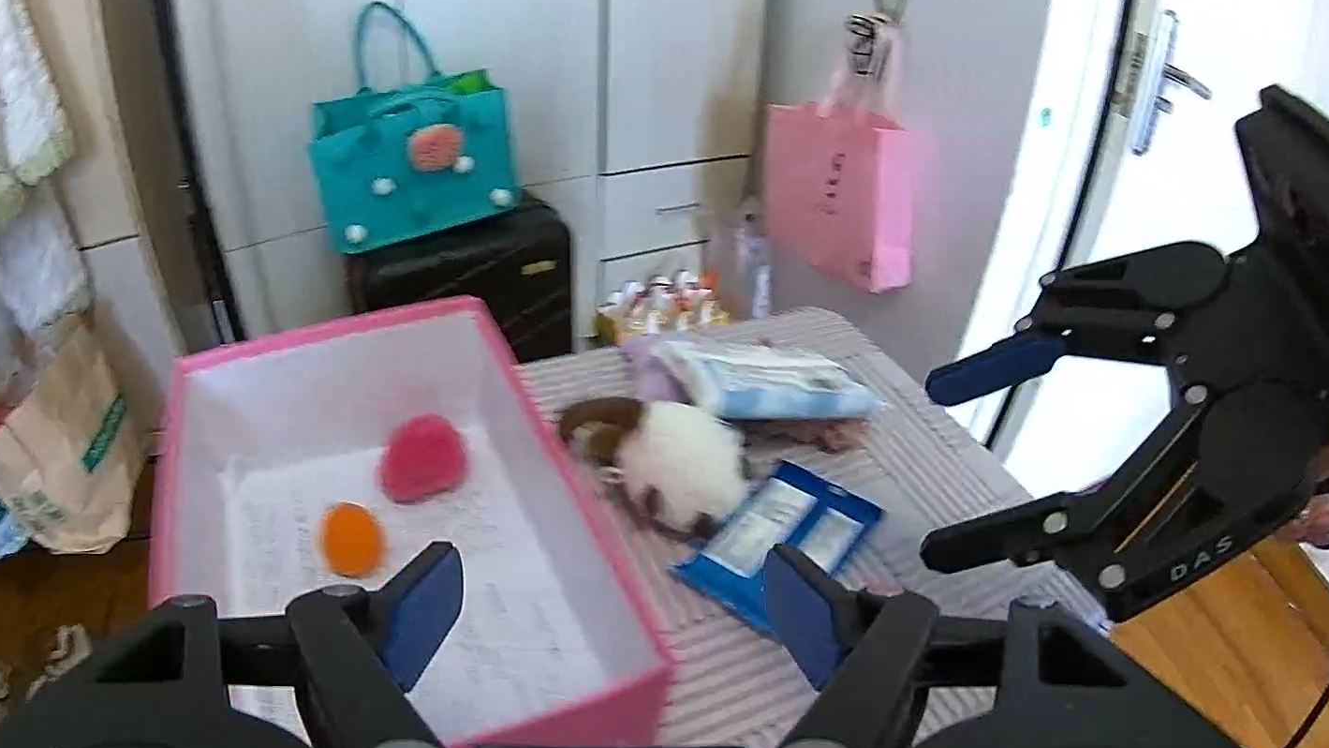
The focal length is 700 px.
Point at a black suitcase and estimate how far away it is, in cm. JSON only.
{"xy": [463, 276], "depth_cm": 104.2}
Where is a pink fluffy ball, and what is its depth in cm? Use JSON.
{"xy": [421, 458], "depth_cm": 44.5}
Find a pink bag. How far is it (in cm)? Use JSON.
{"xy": [840, 189], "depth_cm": 106.4}
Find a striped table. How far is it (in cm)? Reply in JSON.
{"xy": [723, 677], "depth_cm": 36.3}
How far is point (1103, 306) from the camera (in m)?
0.21
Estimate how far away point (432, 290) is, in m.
1.03
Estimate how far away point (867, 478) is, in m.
0.49
